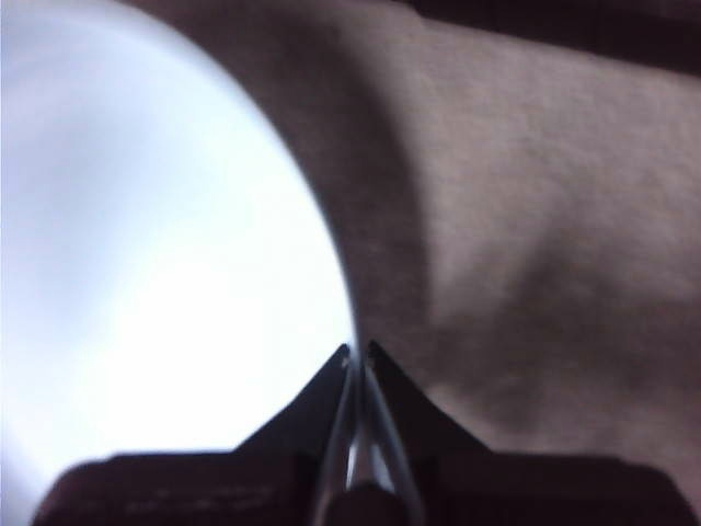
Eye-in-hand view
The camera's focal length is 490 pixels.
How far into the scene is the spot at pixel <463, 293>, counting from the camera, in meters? Estimated at 0.129 m.
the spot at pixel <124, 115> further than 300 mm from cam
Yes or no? no
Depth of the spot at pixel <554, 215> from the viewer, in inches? Maybe 4.6 in.
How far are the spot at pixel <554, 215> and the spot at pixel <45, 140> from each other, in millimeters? approx 171 mm
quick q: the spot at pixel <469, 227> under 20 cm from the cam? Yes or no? yes
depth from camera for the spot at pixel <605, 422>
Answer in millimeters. Roughly 111 mm from the viewpoint.
